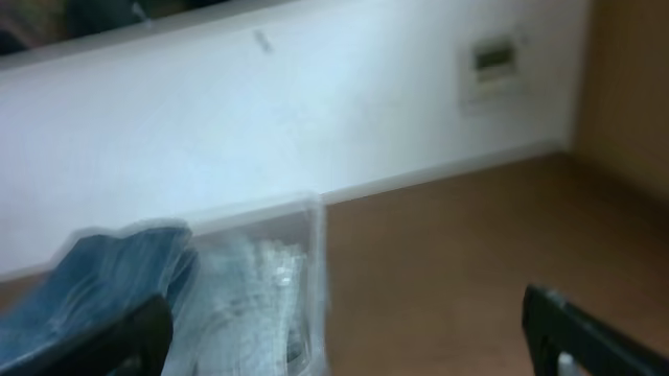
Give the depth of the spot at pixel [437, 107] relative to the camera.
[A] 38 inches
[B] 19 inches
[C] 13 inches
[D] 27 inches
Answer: [D] 27 inches
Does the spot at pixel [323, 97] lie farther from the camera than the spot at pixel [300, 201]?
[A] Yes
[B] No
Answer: [B] No
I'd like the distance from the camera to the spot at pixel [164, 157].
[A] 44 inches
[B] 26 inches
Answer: [B] 26 inches
